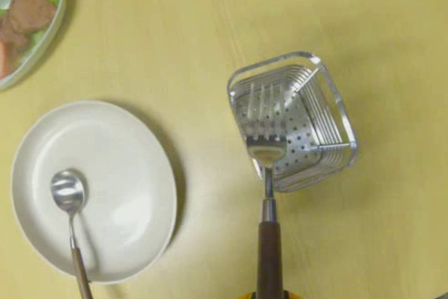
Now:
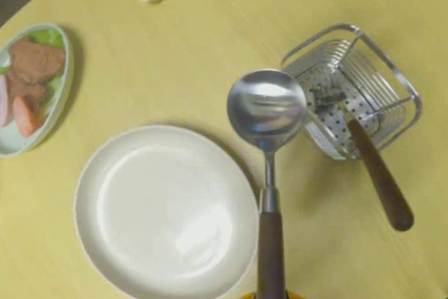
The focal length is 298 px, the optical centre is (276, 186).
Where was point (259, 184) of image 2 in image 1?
[186, 183]
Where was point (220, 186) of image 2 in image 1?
[147, 176]
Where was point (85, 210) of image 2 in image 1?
[23, 166]
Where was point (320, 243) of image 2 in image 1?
[224, 252]
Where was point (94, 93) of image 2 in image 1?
[68, 56]
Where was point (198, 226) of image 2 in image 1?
[116, 207]
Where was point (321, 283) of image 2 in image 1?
[217, 290]
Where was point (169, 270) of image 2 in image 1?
[81, 241]
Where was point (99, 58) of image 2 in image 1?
[86, 24]
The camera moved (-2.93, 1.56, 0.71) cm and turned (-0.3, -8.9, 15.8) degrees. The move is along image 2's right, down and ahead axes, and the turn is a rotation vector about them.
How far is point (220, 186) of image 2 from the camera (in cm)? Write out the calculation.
In image 1: (147, 176)
Lens distortion: too large to triangulate
Estimated depth: about 29.2 cm
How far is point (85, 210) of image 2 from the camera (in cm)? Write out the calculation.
In image 1: (23, 166)
Lens distortion: too large to triangulate
Estimated depth: about 27.8 cm
